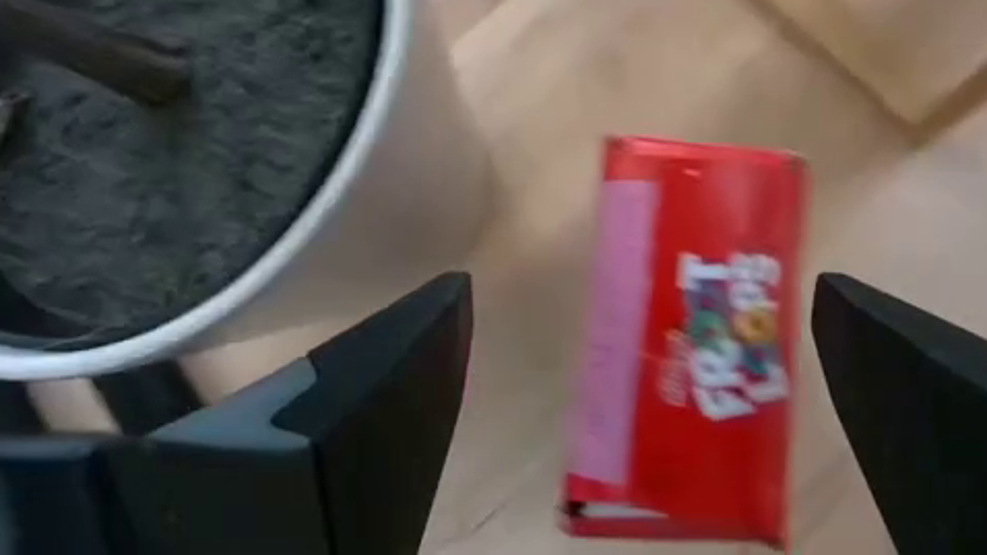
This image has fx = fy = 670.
[INFO] sideways alignment to the white pot located at column 153, row 81 (centimetres; positive means left): +9
[INFO] Gripper-view vertical move to the white pot located at column 153, row 81: up
[INFO] camera depth of the white pot located at column 153, row 81 (centimetres): 13
